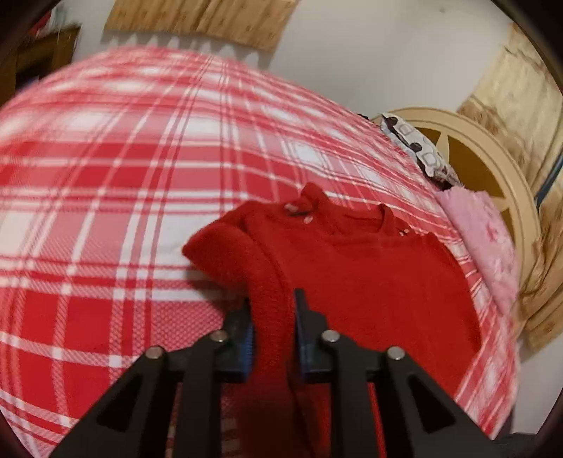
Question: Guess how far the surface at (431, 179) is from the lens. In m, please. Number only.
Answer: 0.825

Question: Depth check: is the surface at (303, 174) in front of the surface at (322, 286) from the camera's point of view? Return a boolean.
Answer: False

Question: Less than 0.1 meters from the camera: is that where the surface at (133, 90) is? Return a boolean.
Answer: False

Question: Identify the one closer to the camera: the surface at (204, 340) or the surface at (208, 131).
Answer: surface at (204, 340)

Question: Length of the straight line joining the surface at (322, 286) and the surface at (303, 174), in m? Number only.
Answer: 0.162

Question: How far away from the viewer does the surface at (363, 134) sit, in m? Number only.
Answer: 0.671

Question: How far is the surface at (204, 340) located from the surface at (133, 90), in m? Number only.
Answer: 0.396

